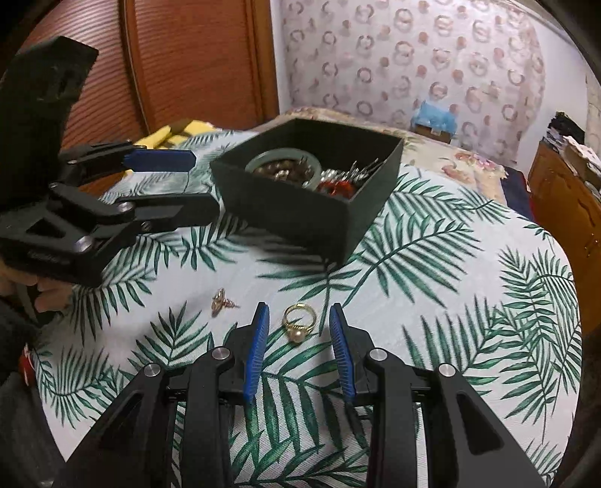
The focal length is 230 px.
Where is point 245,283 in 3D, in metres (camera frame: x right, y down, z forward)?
(-0.038, 0.021, 0.160)

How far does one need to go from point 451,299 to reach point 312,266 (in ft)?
0.345

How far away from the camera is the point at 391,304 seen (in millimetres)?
140

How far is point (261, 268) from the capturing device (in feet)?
0.548

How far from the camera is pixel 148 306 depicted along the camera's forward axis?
0.490ft

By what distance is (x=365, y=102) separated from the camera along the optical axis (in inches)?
65.25

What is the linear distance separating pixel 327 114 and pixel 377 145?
49.64 inches

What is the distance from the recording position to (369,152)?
0.209 meters

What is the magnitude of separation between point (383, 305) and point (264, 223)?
111 mm

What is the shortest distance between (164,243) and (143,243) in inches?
1.23

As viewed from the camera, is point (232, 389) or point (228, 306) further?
point (228, 306)

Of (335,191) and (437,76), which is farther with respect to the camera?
(437,76)

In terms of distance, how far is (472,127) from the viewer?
4.173ft

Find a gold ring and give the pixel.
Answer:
(299, 323)

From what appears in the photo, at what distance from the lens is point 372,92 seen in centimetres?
156.4

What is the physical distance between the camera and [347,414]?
9.9cm

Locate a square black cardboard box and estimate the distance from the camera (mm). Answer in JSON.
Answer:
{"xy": [301, 210], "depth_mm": 148}

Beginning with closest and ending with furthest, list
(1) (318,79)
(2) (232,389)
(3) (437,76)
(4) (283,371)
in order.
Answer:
(2) (232,389) < (4) (283,371) < (3) (437,76) < (1) (318,79)

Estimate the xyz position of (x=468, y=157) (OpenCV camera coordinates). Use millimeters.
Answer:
(892, -507, 898)
